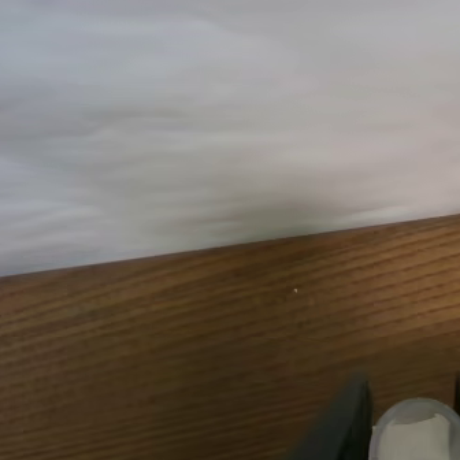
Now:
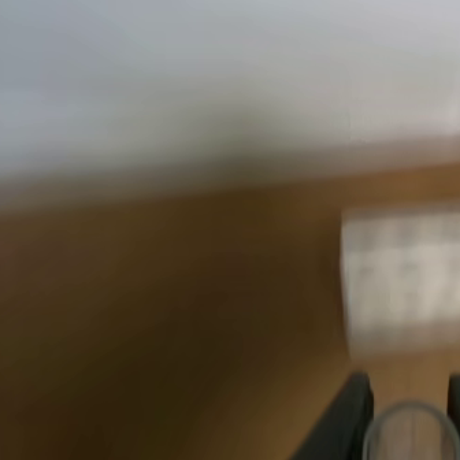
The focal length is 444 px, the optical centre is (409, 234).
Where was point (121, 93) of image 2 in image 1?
out of view
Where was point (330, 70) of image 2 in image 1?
[342, 53]
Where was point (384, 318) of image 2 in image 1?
out of view
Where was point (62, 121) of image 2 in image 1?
out of view
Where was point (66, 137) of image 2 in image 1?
out of view
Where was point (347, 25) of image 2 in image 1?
out of view
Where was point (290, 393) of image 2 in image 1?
out of view
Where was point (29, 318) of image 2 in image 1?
out of view
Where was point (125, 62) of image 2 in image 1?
out of view
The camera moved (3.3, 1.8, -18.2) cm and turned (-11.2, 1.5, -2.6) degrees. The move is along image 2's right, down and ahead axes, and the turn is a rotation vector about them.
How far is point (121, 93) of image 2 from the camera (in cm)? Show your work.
Same point in image 1: out of view, so can't triangulate
Depth: about 33.3 cm
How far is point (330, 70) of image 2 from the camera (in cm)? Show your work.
Same point in image 1: (342, 53)
Lens distortion: small
With the camera's turn undone = (342, 53) rotated by (11.2, -1.5, 2.6) degrees = (333, -63)
Disparity in y = -63 - 70 = -133 px
Pixels from centre = -63 - 234 = -297 px
Depth = (focal length * move down - pixels from centre * move ahead) / disparity = (444 * 1.8 - (-297) * (-18.2)) / (-133) = (799.2 - 5405.4) / (-133) = -4606.2 / (-133) = 34.6 cm
